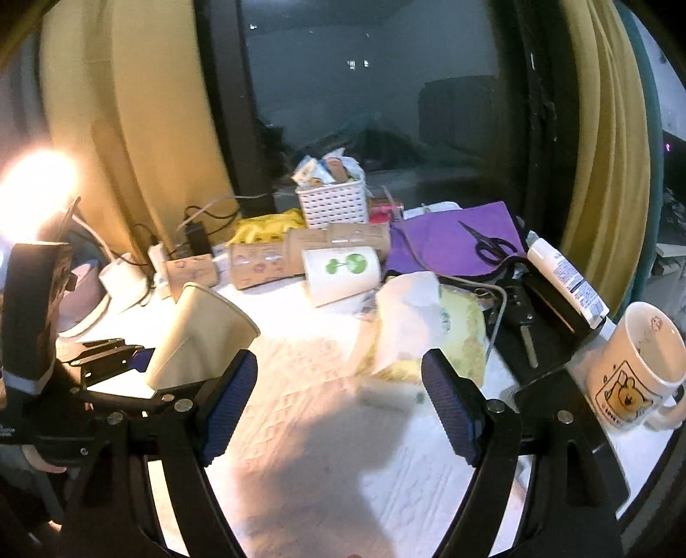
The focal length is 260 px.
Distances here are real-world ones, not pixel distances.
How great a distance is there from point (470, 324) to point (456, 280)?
0.276 ft

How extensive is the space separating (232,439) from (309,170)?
1.211ft

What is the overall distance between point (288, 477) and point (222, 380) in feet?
0.450

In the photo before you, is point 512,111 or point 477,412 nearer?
point 477,412

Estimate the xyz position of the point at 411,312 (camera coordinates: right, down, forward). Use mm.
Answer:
(52, 23, 187)

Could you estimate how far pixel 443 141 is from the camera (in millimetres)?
579

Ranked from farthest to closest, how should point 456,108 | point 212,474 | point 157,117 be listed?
point 456,108 > point 157,117 > point 212,474

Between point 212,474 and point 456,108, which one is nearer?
point 212,474

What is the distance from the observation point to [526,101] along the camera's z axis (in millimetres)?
516

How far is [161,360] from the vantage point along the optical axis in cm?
13.7

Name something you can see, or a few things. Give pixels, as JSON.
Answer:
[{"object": "mug", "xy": [639, 369]}]

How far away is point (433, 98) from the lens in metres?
0.506

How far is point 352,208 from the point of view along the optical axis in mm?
384

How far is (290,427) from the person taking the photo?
199 millimetres

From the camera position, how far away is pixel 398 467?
0.517 ft

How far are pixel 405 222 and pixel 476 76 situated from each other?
587 millimetres

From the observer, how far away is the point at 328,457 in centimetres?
17.3

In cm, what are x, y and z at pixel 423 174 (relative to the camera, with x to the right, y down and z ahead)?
(21.5, -27.3, 61.0)
